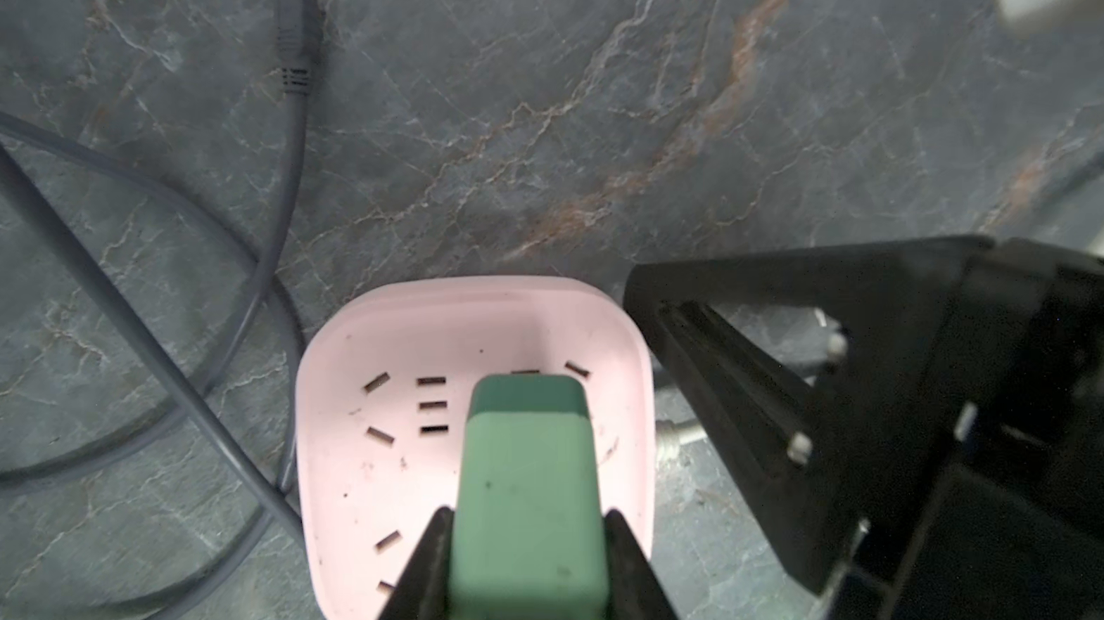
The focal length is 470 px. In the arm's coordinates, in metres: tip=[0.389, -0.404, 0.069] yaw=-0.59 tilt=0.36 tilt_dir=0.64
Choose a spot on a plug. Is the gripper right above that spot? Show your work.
Plug: pixel (297, 8)
Going straight down, the gripper lands at: (529, 525)
Error right in the image ≈ -0.057 m
Error up in the image ≈ 0.111 m
Image right, in the arm's axes = (cos(yaw), sin(yaw)) = (cos(-0.59), sin(-0.59)) = (0.831, -0.556)
Image up, in the arm's axes = (-sin(yaw), cos(yaw)) = (0.556, 0.831)
Move = error right × image right + error up × image up = -0.057 × (0.831, -0.556) + 0.111 × (0.556, 0.831) = (0.014, 0.124) m
Target = tip + move = (0.389, -0.404) + (0.014, 0.124) = (0.403, -0.280) m
Length of the move = √(0.014² + 0.124²) = 0.125 m
Lined up (within 0.02 m)? 0.125 ≥ 0.02, so no
